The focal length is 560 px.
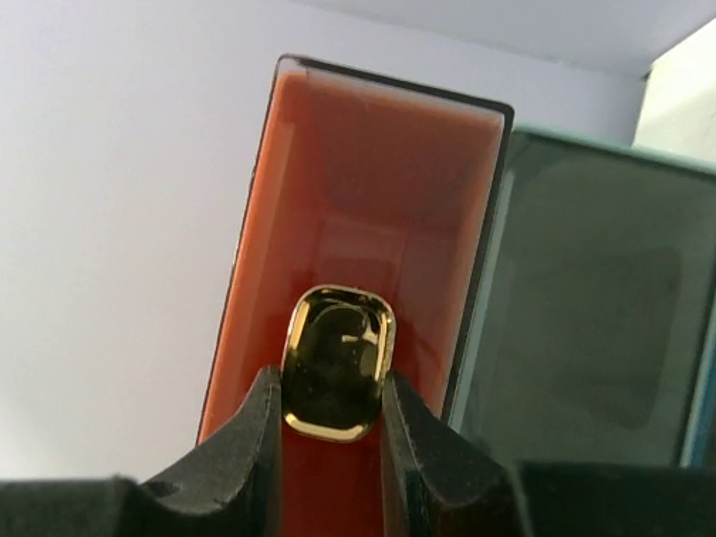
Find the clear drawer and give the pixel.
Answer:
[362, 169]

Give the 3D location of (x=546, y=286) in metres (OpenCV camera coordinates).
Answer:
(0.053, 0.005, 0.159)

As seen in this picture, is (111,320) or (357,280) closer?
(357,280)

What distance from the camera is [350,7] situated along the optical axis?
19.83 inches

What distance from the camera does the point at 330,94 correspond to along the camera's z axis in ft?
0.519

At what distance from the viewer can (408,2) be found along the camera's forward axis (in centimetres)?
47.3

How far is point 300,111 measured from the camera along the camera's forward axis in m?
0.159

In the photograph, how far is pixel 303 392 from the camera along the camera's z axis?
141 millimetres

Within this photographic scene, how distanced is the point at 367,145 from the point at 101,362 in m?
0.448

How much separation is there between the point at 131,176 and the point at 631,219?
1.522ft

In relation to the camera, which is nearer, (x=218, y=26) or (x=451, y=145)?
(x=451, y=145)

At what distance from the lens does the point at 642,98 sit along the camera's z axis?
0.502 m

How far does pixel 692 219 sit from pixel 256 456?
14.1 cm

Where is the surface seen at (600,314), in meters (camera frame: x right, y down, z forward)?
(0.068, 0.013, 0.159)

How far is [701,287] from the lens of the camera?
16.0 centimetres

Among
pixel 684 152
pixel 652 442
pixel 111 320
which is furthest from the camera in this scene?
pixel 111 320

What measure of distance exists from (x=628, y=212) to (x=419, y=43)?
0.409 meters

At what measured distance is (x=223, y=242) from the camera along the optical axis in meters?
0.518
